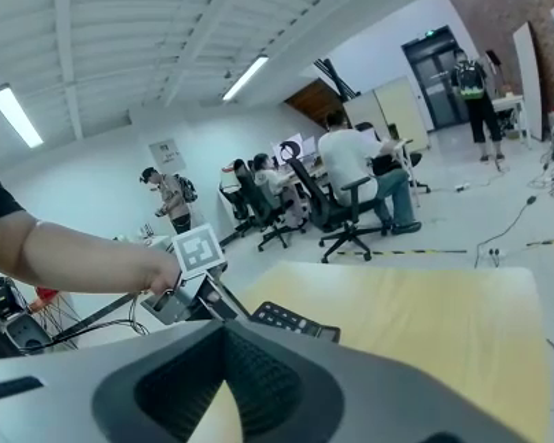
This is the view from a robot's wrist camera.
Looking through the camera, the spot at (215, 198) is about 373 cm away.
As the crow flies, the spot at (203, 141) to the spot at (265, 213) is 215 cm.
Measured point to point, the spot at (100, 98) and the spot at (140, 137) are 93 cm apart.
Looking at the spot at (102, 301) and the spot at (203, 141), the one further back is the spot at (203, 141).
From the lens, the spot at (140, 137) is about 280 cm away.
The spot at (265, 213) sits 258 cm from the camera.
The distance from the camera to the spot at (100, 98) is 196 cm.
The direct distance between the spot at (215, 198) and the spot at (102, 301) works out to 265 cm.
